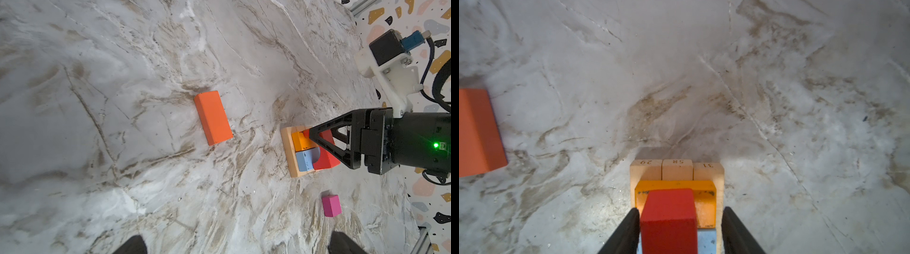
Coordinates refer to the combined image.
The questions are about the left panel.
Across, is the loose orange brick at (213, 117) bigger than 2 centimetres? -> yes
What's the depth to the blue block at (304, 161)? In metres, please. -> about 0.308 metres
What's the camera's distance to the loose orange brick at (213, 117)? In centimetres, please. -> about 24.5 centimetres
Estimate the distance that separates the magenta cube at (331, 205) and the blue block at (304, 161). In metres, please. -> about 0.104 metres
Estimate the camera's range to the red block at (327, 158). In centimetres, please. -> about 30.1 centimetres
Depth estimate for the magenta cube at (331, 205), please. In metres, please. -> about 0.346 metres
